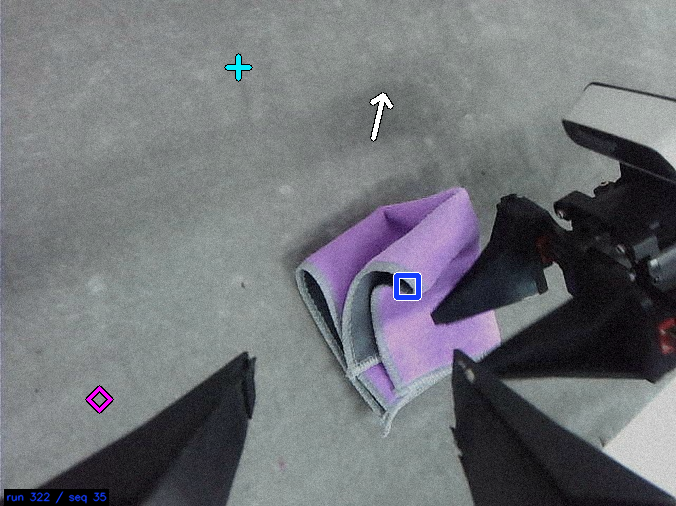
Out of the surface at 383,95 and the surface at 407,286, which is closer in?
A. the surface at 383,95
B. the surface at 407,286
B.
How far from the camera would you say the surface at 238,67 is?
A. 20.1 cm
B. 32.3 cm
B.
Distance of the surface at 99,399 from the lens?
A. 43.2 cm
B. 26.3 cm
B.
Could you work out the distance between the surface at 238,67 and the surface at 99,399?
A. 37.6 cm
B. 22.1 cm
B.
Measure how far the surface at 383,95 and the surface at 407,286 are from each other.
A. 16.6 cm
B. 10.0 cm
A.
